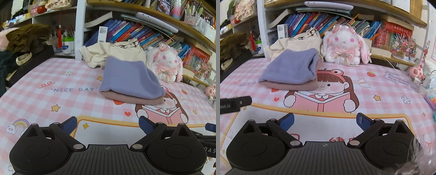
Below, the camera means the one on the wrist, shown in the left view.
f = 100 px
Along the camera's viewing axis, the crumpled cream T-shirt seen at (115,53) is 44.5 cm out.
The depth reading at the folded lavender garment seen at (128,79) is 31.4 cm.
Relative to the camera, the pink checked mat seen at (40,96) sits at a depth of 25.8 cm.
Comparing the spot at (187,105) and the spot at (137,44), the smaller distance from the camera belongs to the spot at (187,105).
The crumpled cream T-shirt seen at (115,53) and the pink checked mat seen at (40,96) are 36.2 cm apart.
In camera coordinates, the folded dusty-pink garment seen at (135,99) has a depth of 27.9 cm.
